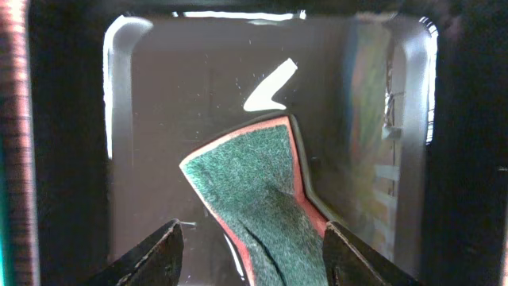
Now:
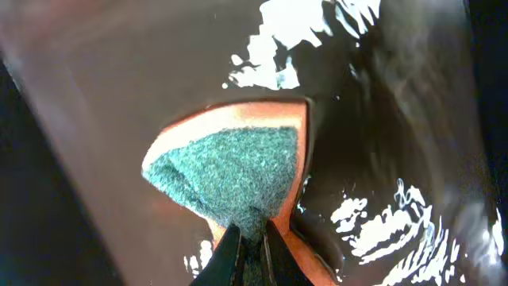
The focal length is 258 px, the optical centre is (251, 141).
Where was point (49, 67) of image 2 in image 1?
[135, 98]
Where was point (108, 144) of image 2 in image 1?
[154, 171]
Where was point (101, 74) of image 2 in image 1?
[178, 120]
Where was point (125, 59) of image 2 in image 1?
[202, 118]
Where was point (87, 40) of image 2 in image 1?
[179, 94]
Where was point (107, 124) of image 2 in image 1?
[162, 156]
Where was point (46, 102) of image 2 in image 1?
[116, 121]
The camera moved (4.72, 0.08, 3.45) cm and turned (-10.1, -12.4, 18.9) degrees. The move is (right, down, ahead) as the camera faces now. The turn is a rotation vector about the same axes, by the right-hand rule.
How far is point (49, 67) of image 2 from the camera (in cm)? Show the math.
Same point in image 1: (135, 98)
Lens distortion: small
Without the rotation = (135, 98) rotated by (10.1, 12.4, -18.9) degrees = (179, 85)
Disparity in x = 179 − 49 = 130 px
Pixels from centre = 179 − 251 = -72 px
Depth = (focal length × move right − pixels from centre × move ahead) / disparity = (258 × 4.72 − (-72) × 3.45) / 130 = (1217.76 − (-248.4)) / 130 = 1466.16 / 130 = 11.3 cm
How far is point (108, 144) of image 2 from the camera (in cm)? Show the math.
Same point in image 1: (154, 171)
Lens distortion: small
Without the rotation = (154, 171) rotated by (10.1, 12.4, -18.9) degrees = (220, 145)
Disparity in x = 220 − 108 = 112 px
Pixels from centre = 220 − 251 = -31 px
Depth = (focal length × move right − pixels from centre × move ahead) / disparity = (258 × 4.72 − (-31) × 3.45) / 112 = (1217.76 − (-106.95)) / 112 = 1324.71 / 112 = 11.8 cm
